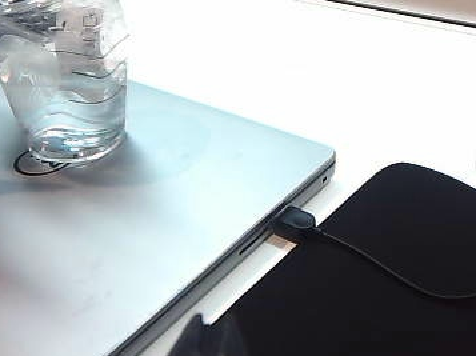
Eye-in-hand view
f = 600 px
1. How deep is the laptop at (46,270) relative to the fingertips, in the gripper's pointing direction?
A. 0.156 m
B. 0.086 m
A.
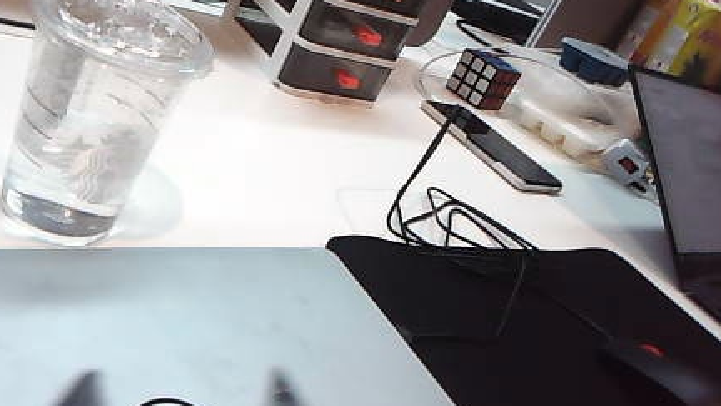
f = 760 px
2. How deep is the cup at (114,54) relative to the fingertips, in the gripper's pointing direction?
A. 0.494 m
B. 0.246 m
B.
